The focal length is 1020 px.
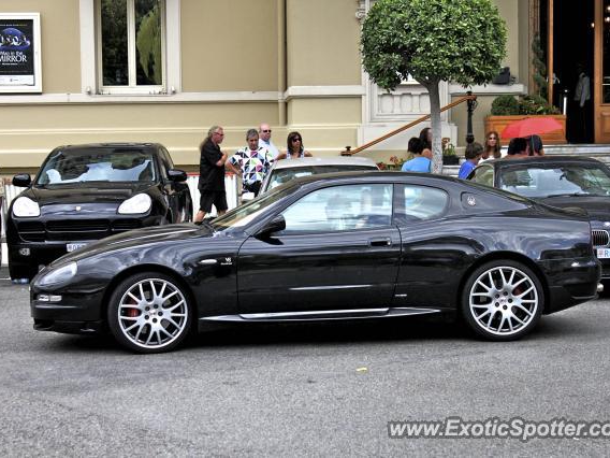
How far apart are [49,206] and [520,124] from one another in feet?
21.6

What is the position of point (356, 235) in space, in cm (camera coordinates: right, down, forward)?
(40, 5, 799)

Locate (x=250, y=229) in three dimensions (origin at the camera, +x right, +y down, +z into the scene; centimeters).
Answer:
(-42, 0, 798)

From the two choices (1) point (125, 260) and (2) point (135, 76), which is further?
(2) point (135, 76)

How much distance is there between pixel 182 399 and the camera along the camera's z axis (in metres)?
6.48

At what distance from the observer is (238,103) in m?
20.4

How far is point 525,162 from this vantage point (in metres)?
11.7

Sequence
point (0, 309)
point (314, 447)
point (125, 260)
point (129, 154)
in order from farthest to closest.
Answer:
point (129, 154), point (0, 309), point (125, 260), point (314, 447)

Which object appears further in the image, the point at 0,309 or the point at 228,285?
the point at 0,309

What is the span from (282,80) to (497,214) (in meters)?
12.4

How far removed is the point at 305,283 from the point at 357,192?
0.87m

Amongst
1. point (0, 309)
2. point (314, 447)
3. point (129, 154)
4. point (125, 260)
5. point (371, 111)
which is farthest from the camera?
point (371, 111)

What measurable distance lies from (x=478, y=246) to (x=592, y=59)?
43.2 ft

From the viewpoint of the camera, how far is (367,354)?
7793 mm

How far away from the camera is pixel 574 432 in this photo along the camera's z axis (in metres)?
5.72

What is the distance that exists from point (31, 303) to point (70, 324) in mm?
400

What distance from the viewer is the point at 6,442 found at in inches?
222

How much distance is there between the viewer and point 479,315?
26.5ft

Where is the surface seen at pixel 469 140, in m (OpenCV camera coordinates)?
(2.77, -1.49, 17.22)

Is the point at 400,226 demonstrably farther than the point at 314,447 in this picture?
Yes

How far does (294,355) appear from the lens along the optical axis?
780 centimetres

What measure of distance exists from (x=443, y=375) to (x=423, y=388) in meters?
0.40

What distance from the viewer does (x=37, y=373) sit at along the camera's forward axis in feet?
24.0
